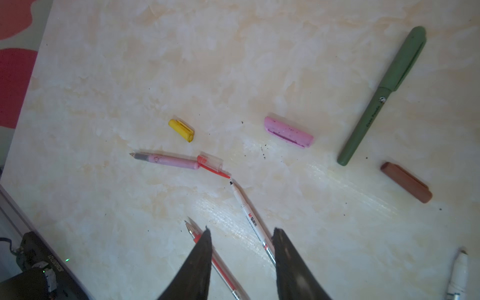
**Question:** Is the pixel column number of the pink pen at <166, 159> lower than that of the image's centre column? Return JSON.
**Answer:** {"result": "yes"}

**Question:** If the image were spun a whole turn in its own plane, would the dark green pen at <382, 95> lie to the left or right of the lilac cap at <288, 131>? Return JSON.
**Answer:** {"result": "right"}

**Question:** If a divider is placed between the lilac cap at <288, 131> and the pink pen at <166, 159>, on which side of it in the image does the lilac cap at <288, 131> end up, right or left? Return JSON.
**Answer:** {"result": "right"}

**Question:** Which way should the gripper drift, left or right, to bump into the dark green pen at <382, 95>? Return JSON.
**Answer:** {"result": "right"}

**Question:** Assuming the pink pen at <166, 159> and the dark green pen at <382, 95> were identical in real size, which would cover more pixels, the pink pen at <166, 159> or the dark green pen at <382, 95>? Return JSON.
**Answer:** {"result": "the dark green pen"}

